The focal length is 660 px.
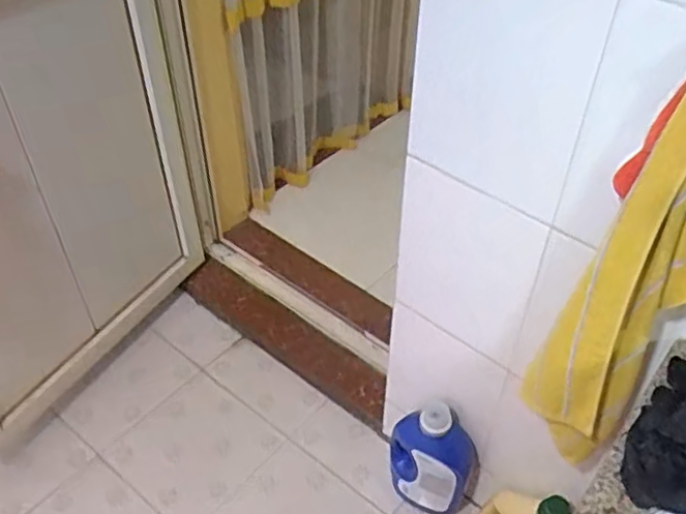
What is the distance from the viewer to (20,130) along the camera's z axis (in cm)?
134.5

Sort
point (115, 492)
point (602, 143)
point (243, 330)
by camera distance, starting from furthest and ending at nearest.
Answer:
point (243, 330), point (115, 492), point (602, 143)

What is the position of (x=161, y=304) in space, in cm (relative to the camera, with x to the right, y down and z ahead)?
(-47.7, 12.7, 181.0)

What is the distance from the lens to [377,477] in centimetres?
155.0

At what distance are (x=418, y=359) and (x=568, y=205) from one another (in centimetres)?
55.3

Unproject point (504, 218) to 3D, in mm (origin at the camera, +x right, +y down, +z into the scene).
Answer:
(237, -56, 960)

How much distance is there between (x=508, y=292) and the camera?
3.423 ft

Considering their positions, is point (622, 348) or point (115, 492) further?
point (115, 492)

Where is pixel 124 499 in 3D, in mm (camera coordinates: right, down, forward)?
(-477, 533, 1507)

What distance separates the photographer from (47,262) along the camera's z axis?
132.9 cm

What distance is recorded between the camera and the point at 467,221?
1029 mm

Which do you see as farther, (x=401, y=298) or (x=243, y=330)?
(x=243, y=330)

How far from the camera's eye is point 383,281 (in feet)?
6.322

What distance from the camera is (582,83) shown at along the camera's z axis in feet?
2.489

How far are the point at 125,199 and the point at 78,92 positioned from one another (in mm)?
316

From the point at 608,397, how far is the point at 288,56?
153.5 cm

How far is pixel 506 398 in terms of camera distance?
119.5 centimetres

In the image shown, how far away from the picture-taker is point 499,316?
1.095 metres

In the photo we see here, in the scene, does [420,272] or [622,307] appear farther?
[420,272]

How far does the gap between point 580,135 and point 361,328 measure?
1.005m

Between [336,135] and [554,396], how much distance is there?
153.9 centimetres

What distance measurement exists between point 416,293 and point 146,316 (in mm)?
841

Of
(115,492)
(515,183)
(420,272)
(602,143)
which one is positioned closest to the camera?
(602,143)
